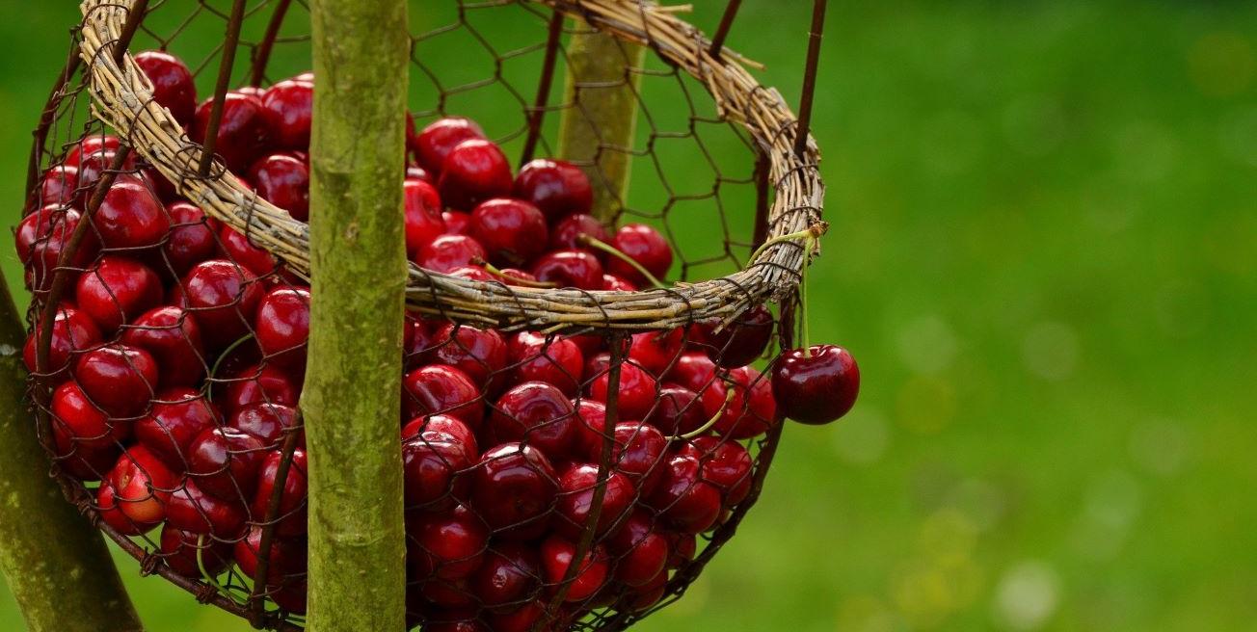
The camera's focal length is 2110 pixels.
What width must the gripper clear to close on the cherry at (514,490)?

2.5 centimeters.

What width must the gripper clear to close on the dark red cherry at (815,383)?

2.4 centimeters.

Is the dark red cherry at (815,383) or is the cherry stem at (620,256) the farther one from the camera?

The cherry stem.

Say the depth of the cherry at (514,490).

54.5 centimeters.

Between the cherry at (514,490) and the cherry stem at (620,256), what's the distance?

14.2 centimeters.

